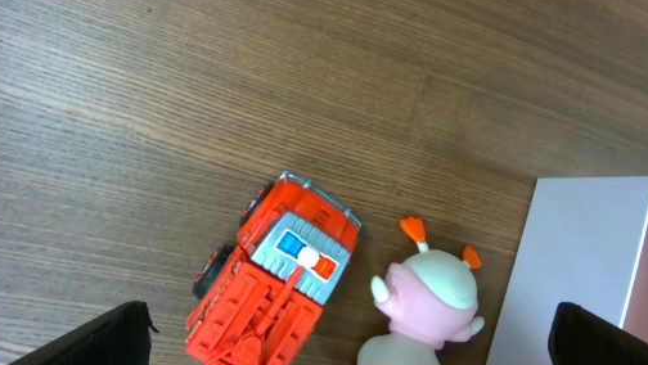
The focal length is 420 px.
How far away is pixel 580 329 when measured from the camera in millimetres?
81

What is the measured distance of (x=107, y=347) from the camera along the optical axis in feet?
0.272

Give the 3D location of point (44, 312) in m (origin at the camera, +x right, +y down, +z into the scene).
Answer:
(-0.150, 0.070, 0.234)

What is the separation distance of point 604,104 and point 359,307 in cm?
24.5

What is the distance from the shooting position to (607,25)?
309mm

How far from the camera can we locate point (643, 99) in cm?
31.5

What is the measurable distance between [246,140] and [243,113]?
0.016m

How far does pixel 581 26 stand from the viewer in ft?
0.997

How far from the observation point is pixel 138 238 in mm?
243

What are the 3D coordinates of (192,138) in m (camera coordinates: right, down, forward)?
(-0.076, -0.026, 0.249)

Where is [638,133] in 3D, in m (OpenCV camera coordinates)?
(0.252, -0.040, 0.314)

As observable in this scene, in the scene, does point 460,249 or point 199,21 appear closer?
point 199,21

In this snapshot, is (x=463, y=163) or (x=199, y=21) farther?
(x=463, y=163)

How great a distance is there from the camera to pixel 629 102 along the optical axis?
1.024ft

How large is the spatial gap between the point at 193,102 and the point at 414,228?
0.509 ft

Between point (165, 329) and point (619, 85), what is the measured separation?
1.204ft

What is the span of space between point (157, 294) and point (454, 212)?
0.632ft

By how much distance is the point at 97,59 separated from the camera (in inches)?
9.44

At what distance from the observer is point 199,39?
0.821 ft

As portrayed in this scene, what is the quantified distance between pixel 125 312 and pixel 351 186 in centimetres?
18.9

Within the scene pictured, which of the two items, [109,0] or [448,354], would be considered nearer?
[109,0]

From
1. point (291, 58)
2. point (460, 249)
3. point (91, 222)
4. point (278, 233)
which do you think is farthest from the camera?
point (460, 249)

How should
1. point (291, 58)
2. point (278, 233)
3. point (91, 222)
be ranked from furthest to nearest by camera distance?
point (291, 58)
point (91, 222)
point (278, 233)
